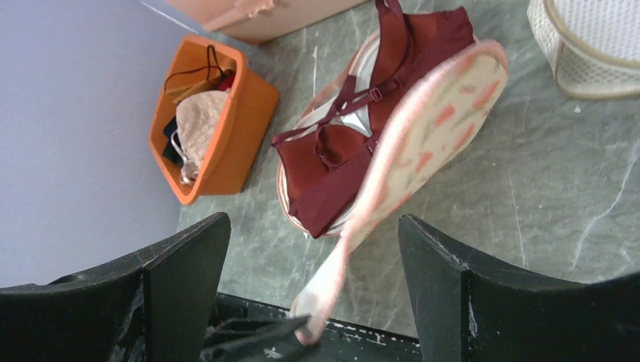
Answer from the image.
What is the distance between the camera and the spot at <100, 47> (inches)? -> Around 31.3 in
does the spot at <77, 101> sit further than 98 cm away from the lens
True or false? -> False
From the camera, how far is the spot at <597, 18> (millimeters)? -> Around 247 mm
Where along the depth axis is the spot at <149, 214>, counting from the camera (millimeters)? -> Around 821 mm
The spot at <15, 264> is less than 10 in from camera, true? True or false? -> False
